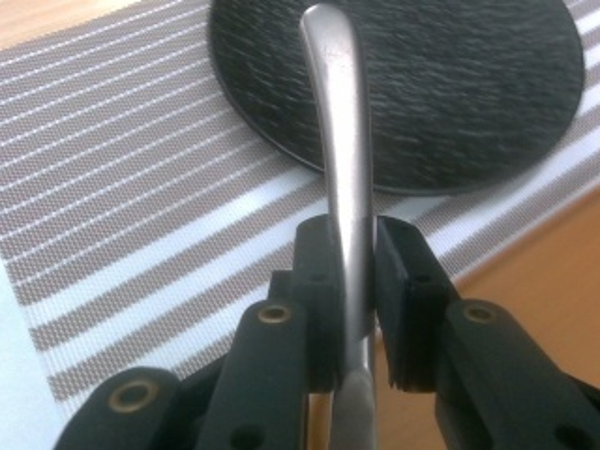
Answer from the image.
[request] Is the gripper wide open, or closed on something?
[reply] closed on something
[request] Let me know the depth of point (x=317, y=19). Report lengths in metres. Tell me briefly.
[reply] It's roughly 0.104 m from the lens.
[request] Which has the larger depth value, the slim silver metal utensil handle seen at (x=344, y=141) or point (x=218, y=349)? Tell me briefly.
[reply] Point (x=218, y=349) is further away.
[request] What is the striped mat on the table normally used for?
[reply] protecting the table during meals
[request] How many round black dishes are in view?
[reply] one
